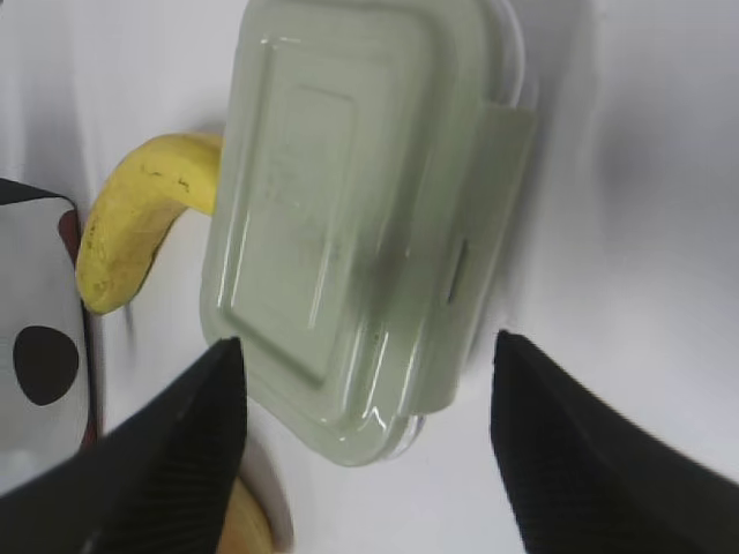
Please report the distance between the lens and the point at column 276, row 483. Its depth is about 27.7 cm.
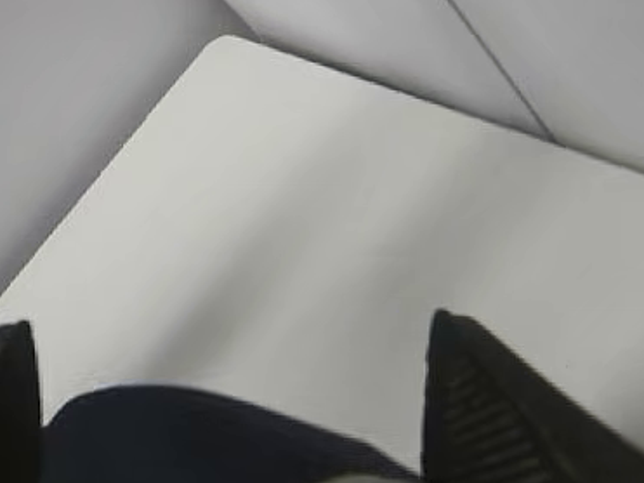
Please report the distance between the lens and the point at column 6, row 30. Its depth is about 69.0 cm.
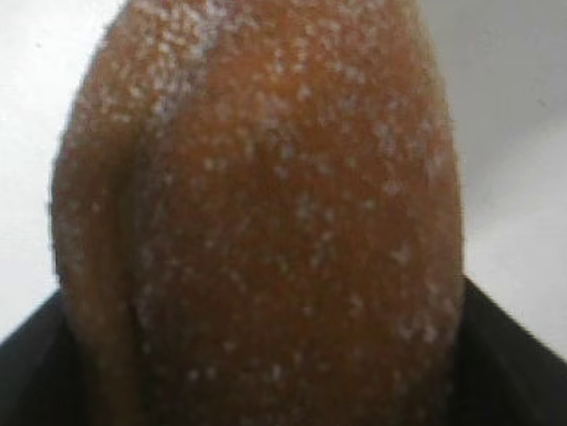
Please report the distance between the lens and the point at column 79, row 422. Its depth is about 9.2 cm.
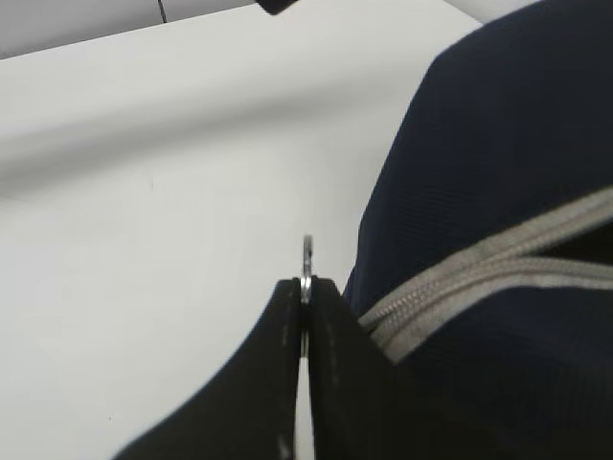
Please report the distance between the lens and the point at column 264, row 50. Its depth is about 57.2 cm.
